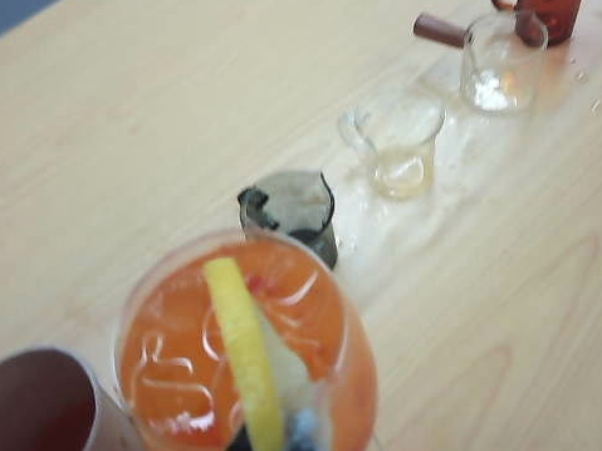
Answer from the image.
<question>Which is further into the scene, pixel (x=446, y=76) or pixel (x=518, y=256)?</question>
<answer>Of pixel (x=446, y=76) and pixel (x=518, y=256), the camera is farther from pixel (x=446, y=76).</answer>
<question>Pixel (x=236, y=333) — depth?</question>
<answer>From the viewpoint of this photo, pixel (x=236, y=333) is 10cm away.</answer>
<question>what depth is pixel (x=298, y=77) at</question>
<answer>In this image, the depth of pixel (x=298, y=77) is roughly 51cm.</answer>
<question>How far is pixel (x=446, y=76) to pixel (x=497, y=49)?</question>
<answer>The distance separating pixel (x=446, y=76) and pixel (x=497, y=49) is roughly 5cm.</answer>
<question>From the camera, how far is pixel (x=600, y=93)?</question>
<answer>Pixel (x=600, y=93) appears at a camera distance of 44cm.</answer>
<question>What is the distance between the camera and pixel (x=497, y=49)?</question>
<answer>From where the picture was taken, pixel (x=497, y=49) is about 49cm away.</answer>
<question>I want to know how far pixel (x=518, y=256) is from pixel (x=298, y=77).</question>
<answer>A straight line from pixel (x=518, y=256) to pixel (x=298, y=77) would be 25cm long.</answer>
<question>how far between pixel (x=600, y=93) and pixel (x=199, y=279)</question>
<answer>A string stretched from pixel (x=600, y=93) to pixel (x=199, y=279) would measure 40cm.</answer>
